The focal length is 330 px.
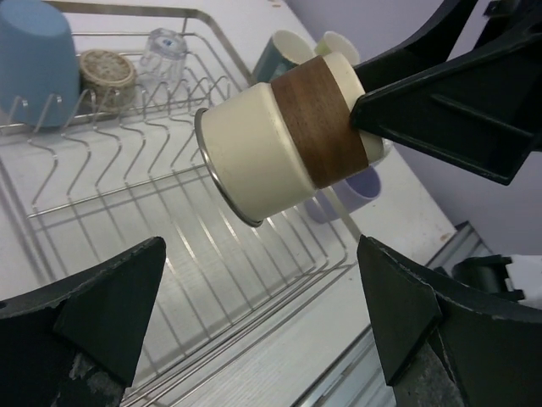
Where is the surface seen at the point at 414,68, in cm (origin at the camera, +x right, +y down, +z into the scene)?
(9.0, -9.0, 21.3)

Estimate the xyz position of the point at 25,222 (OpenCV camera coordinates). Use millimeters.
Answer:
(-255, 17, 332)

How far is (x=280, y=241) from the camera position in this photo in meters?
0.476

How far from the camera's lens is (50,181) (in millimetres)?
362

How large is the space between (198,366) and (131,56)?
45.1 centimetres

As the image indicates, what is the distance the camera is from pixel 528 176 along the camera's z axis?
2.127 feet

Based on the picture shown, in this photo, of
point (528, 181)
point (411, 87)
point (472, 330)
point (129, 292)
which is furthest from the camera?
point (528, 181)

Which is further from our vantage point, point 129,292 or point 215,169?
point 215,169

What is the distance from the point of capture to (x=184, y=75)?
53.9 centimetres

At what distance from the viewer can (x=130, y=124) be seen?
1.464 feet

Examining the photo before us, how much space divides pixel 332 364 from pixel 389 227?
283mm

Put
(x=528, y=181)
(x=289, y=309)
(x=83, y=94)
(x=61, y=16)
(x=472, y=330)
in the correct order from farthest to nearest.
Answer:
1. (x=528, y=181)
2. (x=289, y=309)
3. (x=83, y=94)
4. (x=61, y=16)
5. (x=472, y=330)

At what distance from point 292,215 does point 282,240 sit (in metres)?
0.051

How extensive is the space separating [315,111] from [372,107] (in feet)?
0.084

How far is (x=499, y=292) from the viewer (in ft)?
1.376

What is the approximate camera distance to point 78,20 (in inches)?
19.11

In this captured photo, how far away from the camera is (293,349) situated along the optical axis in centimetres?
41.0

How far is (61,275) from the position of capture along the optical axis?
326 millimetres

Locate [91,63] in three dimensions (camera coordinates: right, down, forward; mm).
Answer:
(-218, -168, 385)

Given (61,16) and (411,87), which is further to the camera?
(61,16)

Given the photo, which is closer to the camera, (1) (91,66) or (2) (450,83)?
(2) (450,83)

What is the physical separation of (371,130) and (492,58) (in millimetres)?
57

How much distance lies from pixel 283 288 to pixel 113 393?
34.2 centimetres
